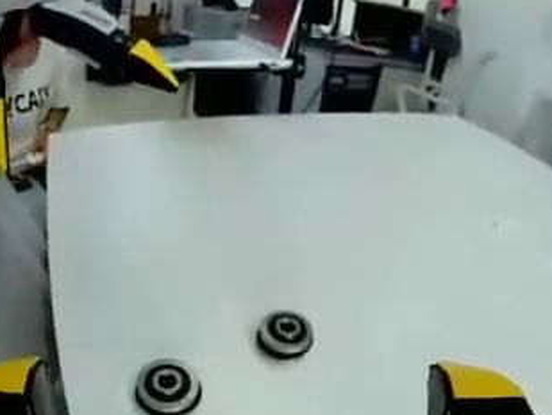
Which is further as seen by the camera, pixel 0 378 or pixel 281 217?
pixel 281 217

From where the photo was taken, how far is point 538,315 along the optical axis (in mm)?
339

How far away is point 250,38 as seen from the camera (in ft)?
2.804

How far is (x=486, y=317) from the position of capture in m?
0.333

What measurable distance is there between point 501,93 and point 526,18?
454mm

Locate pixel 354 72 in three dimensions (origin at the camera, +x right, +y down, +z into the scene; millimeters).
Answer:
(457, -753, 2014)

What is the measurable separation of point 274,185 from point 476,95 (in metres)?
1.934

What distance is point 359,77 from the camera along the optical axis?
2.048 meters

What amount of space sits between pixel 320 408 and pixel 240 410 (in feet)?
0.184

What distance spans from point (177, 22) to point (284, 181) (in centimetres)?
404.6

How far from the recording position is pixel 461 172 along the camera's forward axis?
25.43 inches

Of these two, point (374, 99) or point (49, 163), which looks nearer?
point (49, 163)

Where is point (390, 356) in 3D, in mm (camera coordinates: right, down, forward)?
(96, 124, 286)

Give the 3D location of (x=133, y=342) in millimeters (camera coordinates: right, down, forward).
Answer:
(-106, 105, 261)

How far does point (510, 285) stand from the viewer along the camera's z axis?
0.380 m

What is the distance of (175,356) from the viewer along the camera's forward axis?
0.259 metres

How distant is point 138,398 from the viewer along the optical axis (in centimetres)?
21.8

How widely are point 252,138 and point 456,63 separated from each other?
194.3 cm

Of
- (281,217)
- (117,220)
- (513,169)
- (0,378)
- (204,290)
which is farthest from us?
(513,169)

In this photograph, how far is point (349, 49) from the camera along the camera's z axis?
200.8 cm

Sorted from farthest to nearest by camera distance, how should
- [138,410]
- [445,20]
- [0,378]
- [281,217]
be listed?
1. [445,20]
2. [281,217]
3. [138,410]
4. [0,378]

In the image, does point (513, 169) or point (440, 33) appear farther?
point (440, 33)

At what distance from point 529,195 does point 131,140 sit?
2.364 feet
